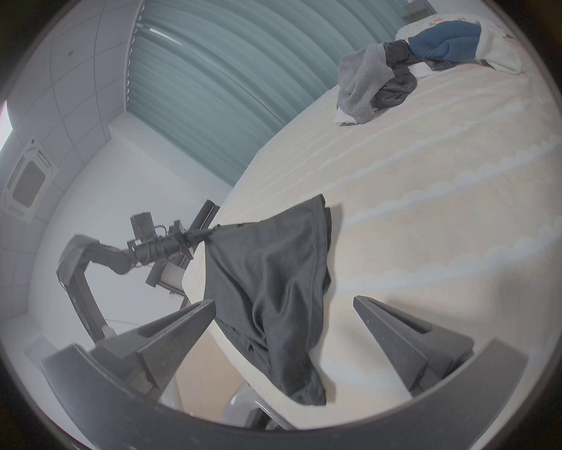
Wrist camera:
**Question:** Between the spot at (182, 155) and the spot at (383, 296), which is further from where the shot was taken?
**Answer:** spot at (182, 155)

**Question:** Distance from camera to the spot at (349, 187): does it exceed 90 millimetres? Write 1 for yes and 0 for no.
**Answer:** 1

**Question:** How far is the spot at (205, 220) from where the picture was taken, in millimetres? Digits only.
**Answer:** 2362

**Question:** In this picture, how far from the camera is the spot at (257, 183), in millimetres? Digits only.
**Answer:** 633

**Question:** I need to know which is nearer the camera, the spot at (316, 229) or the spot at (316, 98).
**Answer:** spot at (316, 229)

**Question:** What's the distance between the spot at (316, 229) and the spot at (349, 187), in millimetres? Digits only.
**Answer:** 84

